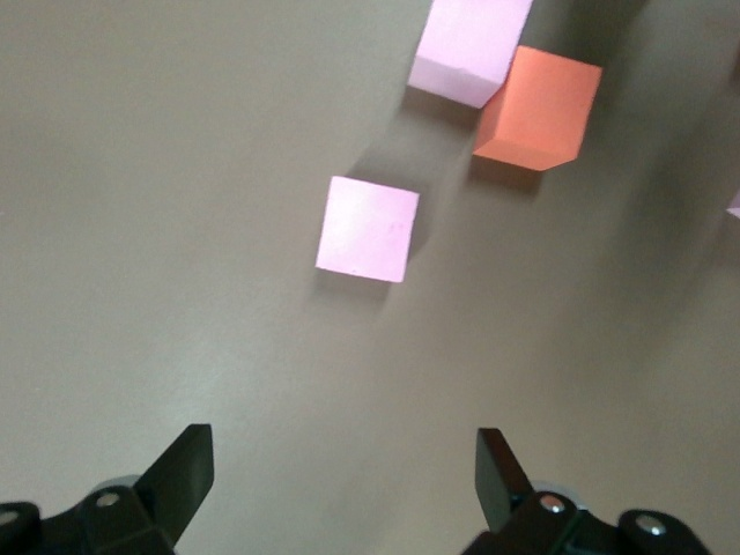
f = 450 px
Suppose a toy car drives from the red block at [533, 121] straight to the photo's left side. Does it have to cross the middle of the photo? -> Yes
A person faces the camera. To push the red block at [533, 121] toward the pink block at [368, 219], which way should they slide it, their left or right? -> Right
